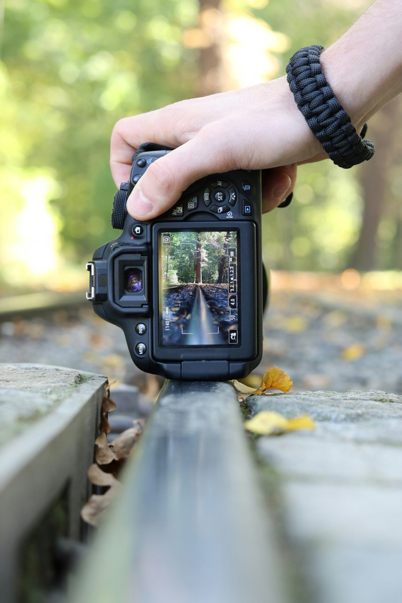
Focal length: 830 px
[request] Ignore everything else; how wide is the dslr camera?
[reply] About 0.130 m
